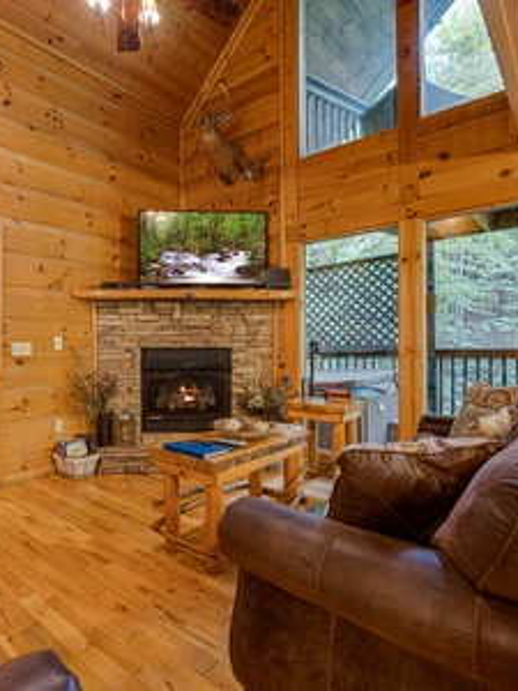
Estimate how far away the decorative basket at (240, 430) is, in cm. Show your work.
Opposite edges: (213, 429), (275, 429)
True size ≈ 35.8 cm
Apparent size = 275 - 213 = 62 px
Focal length ≈ 440 px
Depth = focal length · true size / apparent size = 440 · 35.8 / 62 = 254.1 cm
